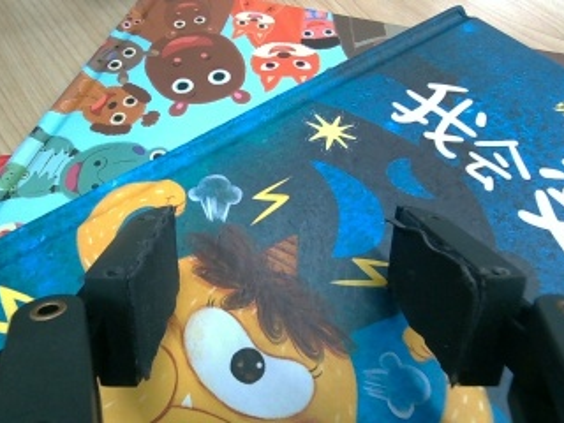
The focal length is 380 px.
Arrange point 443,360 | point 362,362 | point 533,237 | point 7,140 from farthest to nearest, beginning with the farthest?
1. point 7,140
2. point 533,237
3. point 362,362
4. point 443,360

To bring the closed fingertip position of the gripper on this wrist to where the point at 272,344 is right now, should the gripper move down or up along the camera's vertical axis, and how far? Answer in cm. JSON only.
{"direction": "down", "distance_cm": 2.8}

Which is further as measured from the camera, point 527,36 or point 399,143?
point 527,36

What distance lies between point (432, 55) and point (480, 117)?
0.036m

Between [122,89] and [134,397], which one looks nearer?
[134,397]

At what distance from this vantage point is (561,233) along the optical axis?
121 mm

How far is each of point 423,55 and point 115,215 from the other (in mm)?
136

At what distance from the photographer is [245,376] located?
93 millimetres

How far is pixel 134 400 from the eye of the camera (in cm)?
8.9

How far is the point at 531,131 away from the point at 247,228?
0.353 feet

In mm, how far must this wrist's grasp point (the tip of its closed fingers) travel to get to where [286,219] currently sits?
6

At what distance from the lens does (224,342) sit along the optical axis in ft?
0.319

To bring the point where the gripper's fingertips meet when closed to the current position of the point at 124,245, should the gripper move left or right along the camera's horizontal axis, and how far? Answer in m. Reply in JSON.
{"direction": "left", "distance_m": 0.030}

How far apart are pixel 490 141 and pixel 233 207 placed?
3.64 inches

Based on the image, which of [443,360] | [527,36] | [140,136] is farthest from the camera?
[527,36]

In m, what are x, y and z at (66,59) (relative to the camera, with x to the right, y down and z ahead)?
(-0.114, -0.080, 0.192)

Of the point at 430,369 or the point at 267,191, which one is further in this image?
the point at 267,191

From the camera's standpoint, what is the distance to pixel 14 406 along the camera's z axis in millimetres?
42

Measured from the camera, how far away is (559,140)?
141mm

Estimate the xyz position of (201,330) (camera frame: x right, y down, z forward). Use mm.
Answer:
(-21, 31, 98)

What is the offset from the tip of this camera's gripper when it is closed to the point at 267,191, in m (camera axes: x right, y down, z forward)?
(-0.005, -0.013, 0.009)

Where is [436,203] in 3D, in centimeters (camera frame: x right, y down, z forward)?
(4.8, -0.2, 12.3)

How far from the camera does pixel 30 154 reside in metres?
0.134

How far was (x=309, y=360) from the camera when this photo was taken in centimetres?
9.7

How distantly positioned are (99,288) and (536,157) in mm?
141

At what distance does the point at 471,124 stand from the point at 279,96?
7.0 cm

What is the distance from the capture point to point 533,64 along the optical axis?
0.162 m
